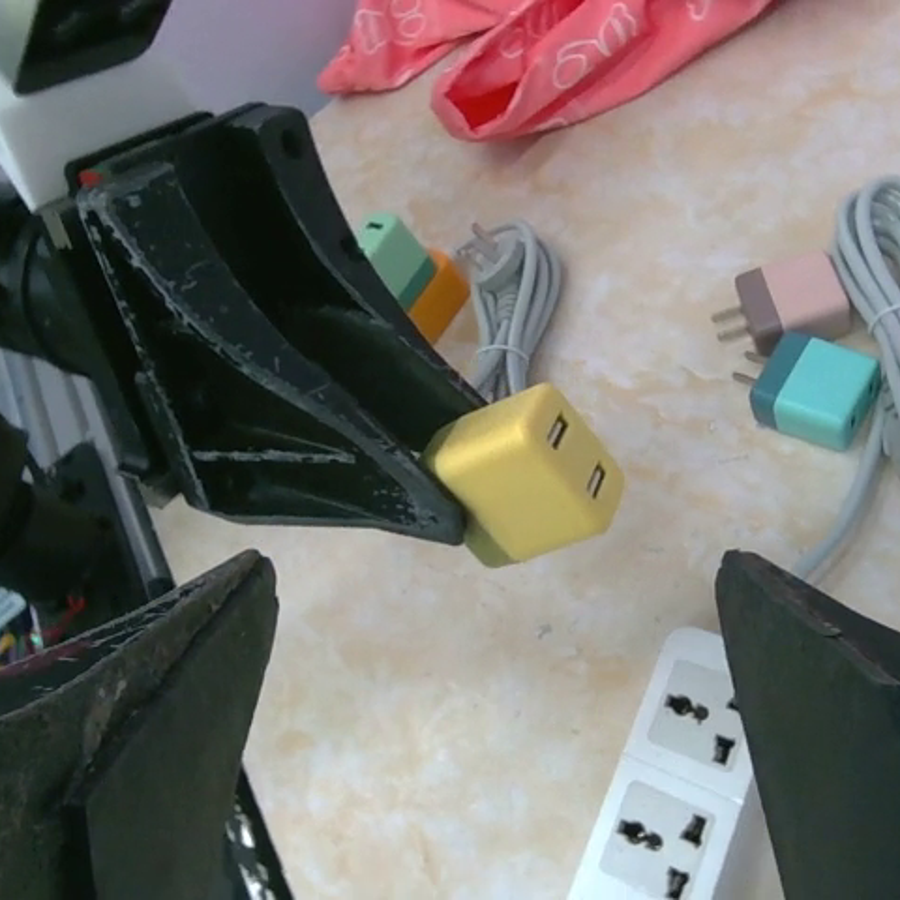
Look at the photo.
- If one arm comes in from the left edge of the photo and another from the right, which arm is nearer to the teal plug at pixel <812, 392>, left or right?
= right
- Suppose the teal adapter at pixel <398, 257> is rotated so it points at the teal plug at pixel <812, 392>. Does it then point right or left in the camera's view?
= right
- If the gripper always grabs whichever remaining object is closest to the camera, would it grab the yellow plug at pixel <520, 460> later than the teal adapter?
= no
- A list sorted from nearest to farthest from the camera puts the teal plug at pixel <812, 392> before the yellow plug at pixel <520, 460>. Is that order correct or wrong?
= wrong
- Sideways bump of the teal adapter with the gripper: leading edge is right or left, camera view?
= left
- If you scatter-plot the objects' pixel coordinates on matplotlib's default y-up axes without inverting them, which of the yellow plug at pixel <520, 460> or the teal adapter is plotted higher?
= the yellow plug
